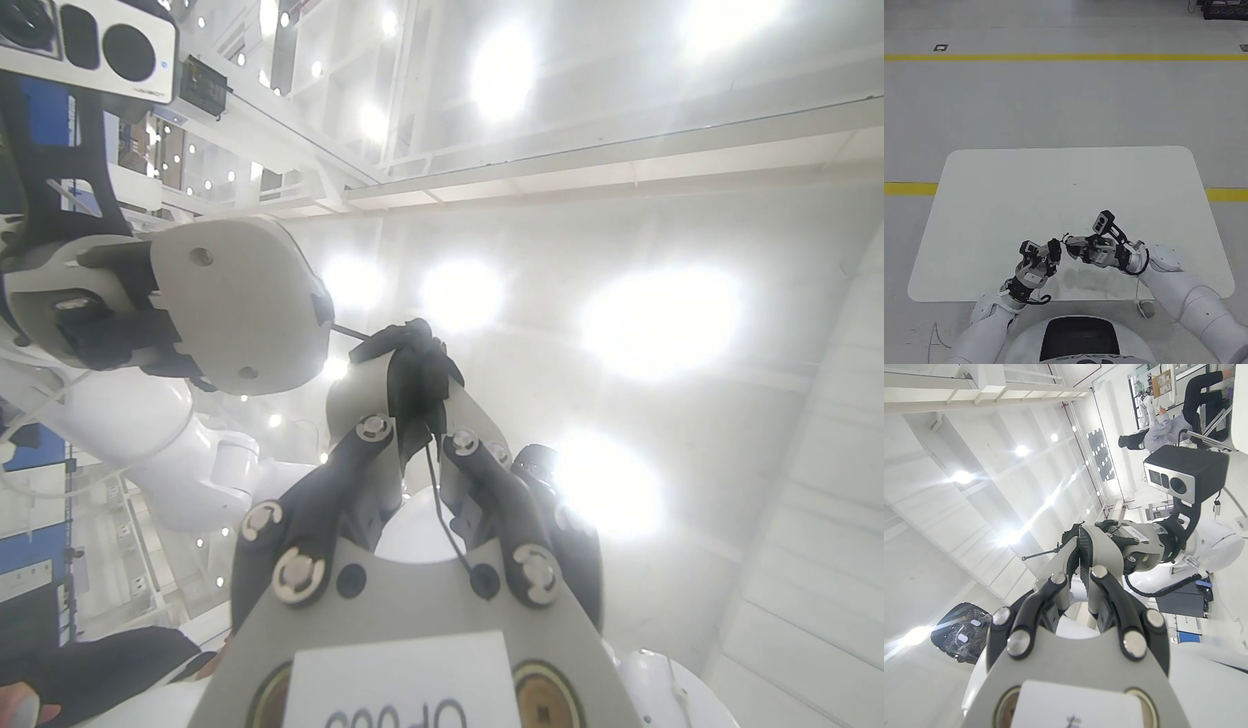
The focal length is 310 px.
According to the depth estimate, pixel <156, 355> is 0.11 m from the camera.
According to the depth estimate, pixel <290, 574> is 0.06 m from the camera.
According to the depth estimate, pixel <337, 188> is 5.89 m from the camera.
